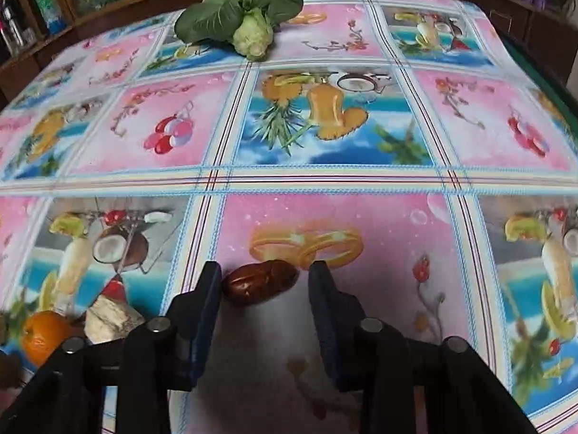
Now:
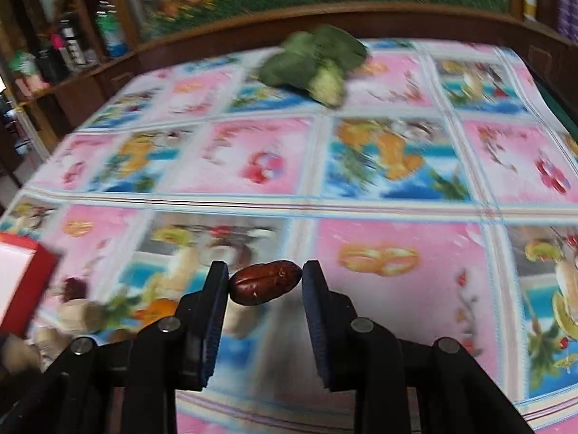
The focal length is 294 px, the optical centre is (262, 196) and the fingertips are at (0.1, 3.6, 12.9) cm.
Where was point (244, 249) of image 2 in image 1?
[136, 239]
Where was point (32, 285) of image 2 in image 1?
out of view
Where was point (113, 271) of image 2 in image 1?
[14, 271]
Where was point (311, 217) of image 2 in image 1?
[218, 193]
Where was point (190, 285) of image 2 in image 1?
[81, 285]
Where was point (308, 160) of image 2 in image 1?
[222, 121]
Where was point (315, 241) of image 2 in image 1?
[221, 224]
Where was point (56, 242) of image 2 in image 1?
out of view
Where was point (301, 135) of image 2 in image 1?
[217, 93]
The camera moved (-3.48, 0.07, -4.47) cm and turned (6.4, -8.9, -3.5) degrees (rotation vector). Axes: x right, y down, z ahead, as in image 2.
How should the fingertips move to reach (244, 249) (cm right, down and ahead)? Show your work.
In image 1: (136, 239)
Lens distortion: too large to triangulate
Estimated depth ≈ 20.5 cm
Right of the camera = (x - centre x) × depth / focal length = (244 - 262) × 20.5 / 294 = -1.3 cm
Down from the camera = (y - centre y) × depth / focal length = (249 - 196) × 20.5 / 294 = 3.7 cm
From the fingertips = (right, down, depth) - fingertips = (-1.3, 3.7, 20.5) - (0.1, 3.6, 12.9) = (-1.4, 0.1, 7.6) cm
Would closing now pinch that exact spot? no
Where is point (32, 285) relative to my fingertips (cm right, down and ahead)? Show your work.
In image 1: out of view, so can't triangulate
Estimated depth ≈ 20.0 cm
Right of the camera ≈ -21.4 cm
Down from the camera ≈ 8.2 cm
From the fingertips = (right, down, depth) - fingertips = (-21.4, 8.2, 20.0) - (0.1, 3.6, 12.9) = (-21.5, 4.6, 7.1) cm
Would closing now pinch that exact spot? no
